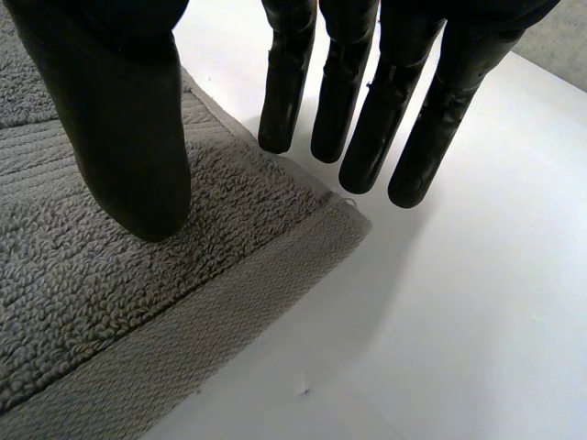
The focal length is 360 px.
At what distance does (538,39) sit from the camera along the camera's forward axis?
46.4 centimetres

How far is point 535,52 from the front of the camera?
0.472 metres

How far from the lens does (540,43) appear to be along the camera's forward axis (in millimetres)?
465

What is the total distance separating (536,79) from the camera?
429 millimetres

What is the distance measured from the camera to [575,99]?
41.8 cm
